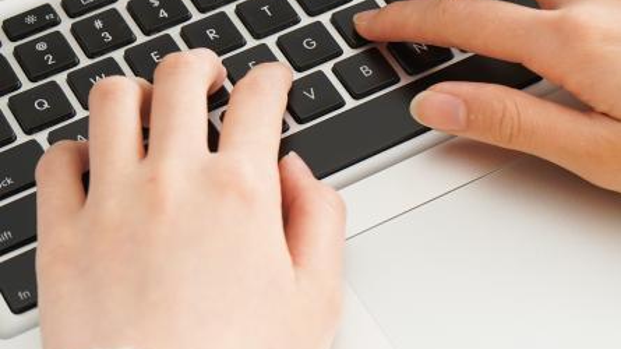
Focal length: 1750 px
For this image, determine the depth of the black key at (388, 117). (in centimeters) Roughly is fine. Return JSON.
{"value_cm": 56}
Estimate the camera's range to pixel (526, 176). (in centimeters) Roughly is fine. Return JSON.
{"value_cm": 55}
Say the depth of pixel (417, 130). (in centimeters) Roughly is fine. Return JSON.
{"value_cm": 56}
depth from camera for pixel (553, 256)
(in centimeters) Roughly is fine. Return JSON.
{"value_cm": 54}
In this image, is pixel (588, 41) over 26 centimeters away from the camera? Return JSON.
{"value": true}
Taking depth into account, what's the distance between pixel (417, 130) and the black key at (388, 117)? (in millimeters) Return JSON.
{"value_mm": 10}
